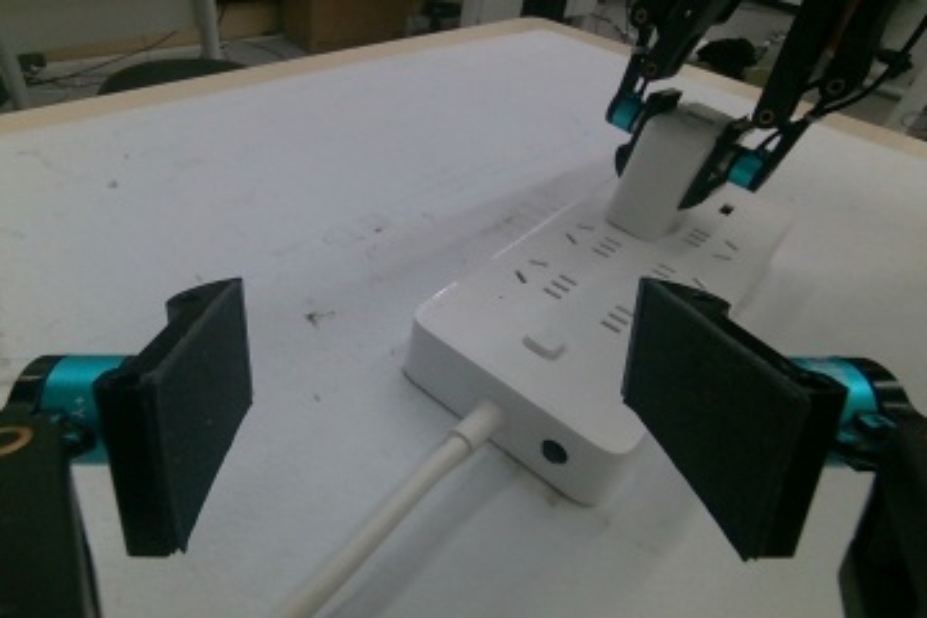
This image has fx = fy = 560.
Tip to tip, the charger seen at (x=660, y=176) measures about 2.4 in.
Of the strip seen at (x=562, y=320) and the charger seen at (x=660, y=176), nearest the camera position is the strip.
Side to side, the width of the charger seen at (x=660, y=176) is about 1.1 in.
